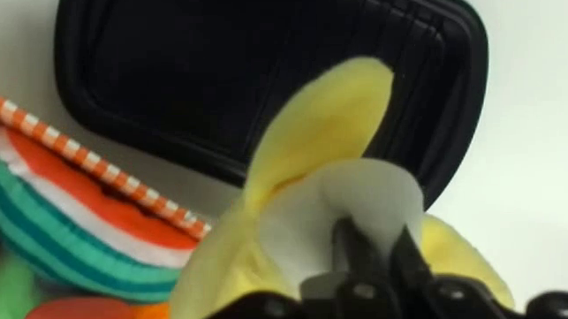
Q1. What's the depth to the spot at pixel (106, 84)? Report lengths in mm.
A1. 384 millimetres

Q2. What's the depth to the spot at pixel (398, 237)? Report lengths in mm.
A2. 154 millimetres

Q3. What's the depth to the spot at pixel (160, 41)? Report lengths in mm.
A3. 389 millimetres

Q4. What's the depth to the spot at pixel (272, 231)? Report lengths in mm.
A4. 174 millimetres

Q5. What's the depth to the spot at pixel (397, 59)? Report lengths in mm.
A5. 423 millimetres

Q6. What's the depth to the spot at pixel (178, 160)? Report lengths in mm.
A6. 373 millimetres

